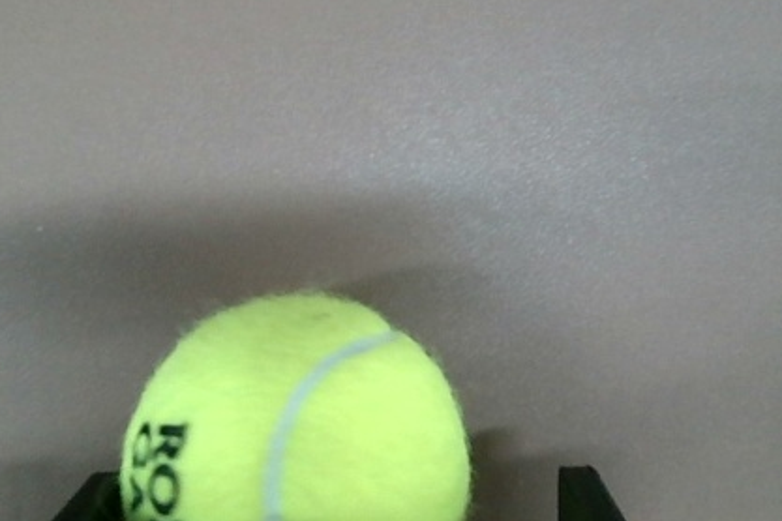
Image-frame vertical shift to point the gripper at the yellow tennis ball located at (297, 478) = Up
the yellow tennis ball located at (297, 478) distance from lens = 11.5 centimetres
the yellow tennis ball located at (297, 478) lateral offset from jaws = Left by 0.5 centimetres
